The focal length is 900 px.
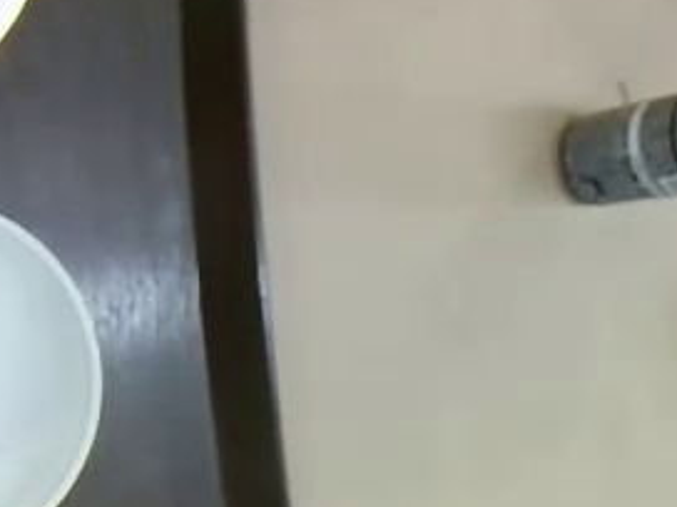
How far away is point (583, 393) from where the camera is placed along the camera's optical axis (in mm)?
482

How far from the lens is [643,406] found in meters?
0.508

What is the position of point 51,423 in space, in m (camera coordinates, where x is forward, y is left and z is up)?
(0.300, 0.101, -0.056)

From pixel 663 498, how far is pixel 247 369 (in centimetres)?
30.2

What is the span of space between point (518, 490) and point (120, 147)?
0.870 feet

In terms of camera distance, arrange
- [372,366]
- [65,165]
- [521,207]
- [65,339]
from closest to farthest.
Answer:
[65,339], [65,165], [372,366], [521,207]

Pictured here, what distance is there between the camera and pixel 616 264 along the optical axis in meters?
0.501

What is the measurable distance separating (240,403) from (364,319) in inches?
3.13

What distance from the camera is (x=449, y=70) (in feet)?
1.462

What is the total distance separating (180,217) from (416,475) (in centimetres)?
16.8

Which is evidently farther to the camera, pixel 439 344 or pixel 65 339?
pixel 439 344

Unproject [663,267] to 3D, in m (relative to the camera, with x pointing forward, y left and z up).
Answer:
(0.523, -0.195, -0.005)

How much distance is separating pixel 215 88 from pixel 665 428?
0.340 metres

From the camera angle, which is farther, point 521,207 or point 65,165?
point 521,207

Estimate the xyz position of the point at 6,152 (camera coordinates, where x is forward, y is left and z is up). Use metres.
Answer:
(0.329, 0.126, 0.041)

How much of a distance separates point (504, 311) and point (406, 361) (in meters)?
0.066

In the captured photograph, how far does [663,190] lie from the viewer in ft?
1.420

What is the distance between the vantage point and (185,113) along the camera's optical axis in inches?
14.48

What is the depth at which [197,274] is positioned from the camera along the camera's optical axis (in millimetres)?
367

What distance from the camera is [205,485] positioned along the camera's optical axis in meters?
0.363

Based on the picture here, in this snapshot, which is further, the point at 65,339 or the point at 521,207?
the point at 521,207

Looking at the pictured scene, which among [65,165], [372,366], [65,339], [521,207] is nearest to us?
[65,339]

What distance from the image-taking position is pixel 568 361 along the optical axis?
1.564ft
